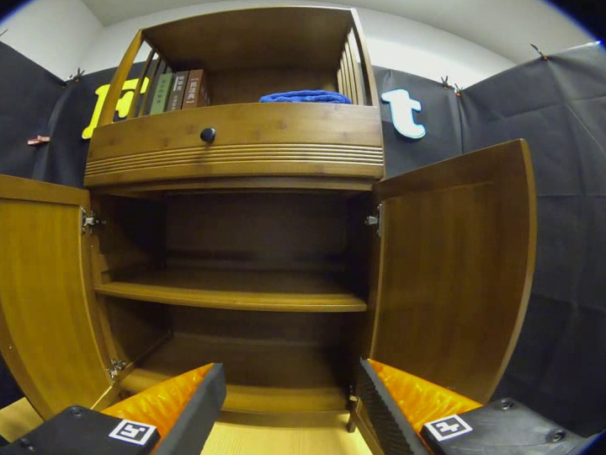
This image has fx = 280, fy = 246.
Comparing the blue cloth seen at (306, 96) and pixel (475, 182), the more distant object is the blue cloth seen at (306, 96).
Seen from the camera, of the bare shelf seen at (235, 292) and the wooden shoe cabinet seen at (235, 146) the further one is the bare shelf.
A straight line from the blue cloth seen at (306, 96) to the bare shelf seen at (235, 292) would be 0.480 m long.
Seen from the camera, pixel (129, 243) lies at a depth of 0.560 m.
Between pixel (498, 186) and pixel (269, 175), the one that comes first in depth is pixel (498, 186).
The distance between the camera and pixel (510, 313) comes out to 0.152 m.
